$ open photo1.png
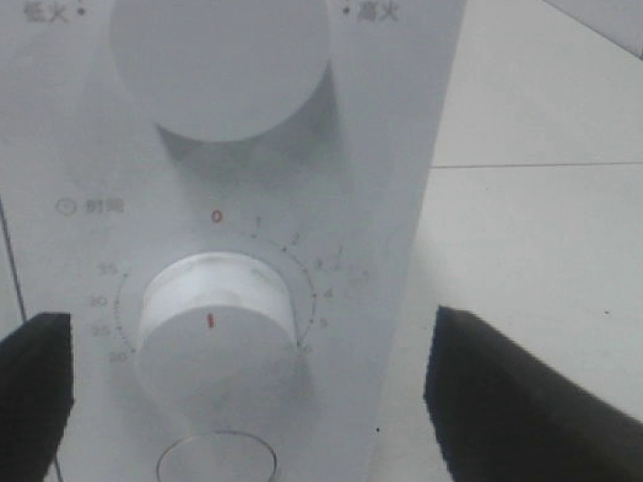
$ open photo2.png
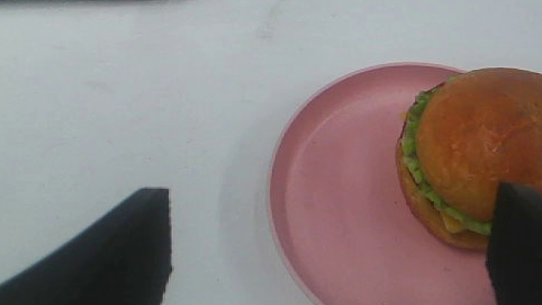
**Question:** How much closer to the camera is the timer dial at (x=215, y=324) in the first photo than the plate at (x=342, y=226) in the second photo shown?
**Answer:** 24.6 cm.

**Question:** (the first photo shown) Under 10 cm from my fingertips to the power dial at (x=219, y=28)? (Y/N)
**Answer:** Y.

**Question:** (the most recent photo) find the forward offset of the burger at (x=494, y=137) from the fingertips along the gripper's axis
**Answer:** 17.6 cm.

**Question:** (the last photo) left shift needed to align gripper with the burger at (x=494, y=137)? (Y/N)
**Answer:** N.

